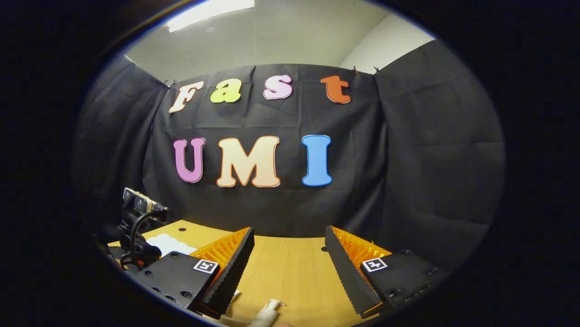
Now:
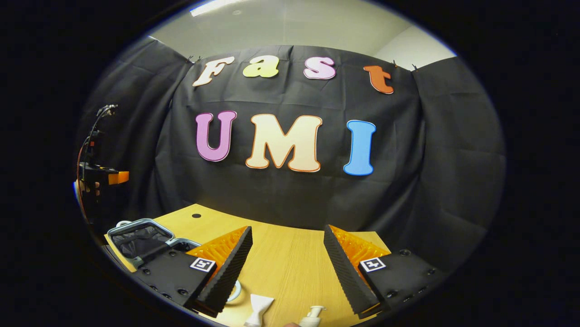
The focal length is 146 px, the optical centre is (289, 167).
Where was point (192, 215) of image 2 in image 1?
[178, 229]
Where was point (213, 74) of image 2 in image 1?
[185, 100]
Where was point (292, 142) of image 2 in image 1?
[254, 162]
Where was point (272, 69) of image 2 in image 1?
[235, 94]
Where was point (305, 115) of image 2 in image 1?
[264, 136]
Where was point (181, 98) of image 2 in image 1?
[160, 124]
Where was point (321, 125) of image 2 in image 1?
[278, 144]
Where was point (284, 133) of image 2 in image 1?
[247, 154]
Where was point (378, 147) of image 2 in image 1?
[335, 157]
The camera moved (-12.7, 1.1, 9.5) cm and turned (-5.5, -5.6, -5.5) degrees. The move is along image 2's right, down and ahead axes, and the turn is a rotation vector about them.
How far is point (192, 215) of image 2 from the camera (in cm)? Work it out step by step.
Same point in image 1: (178, 229)
Lens distortion: too large to triangulate
Depth by eye ≈ 65.5 cm
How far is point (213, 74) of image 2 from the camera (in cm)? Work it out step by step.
Same point in image 1: (185, 100)
Lens distortion: too large to triangulate
Depth by eye ≈ 74.5 cm
